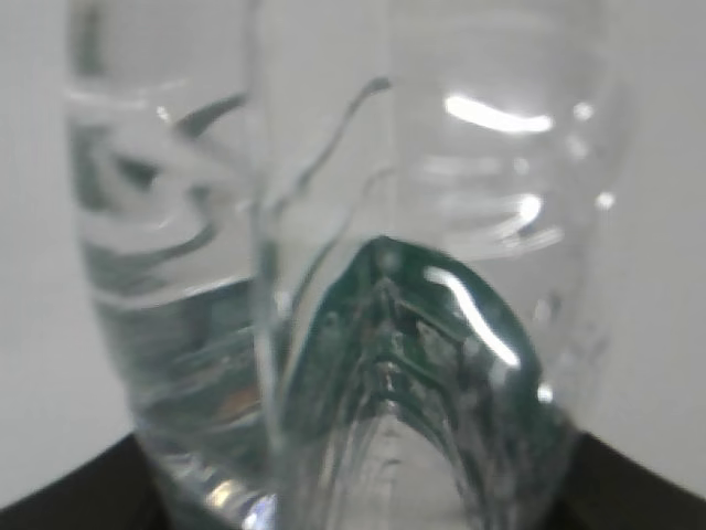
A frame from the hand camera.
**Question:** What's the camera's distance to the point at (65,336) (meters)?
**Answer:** 0.306 m

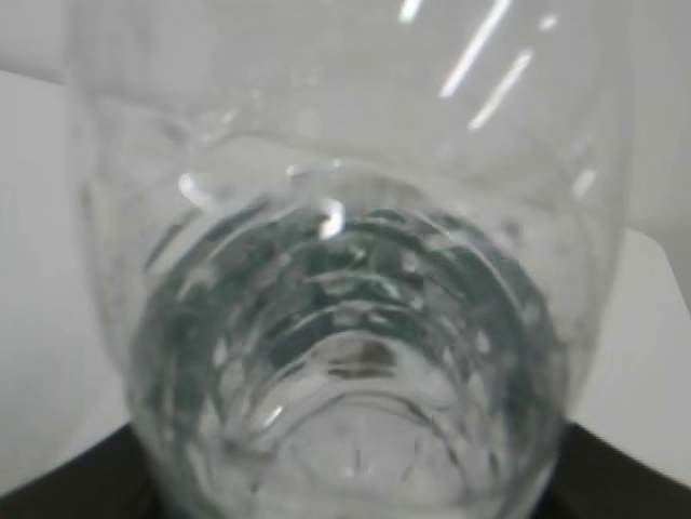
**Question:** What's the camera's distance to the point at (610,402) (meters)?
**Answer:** 0.366 m

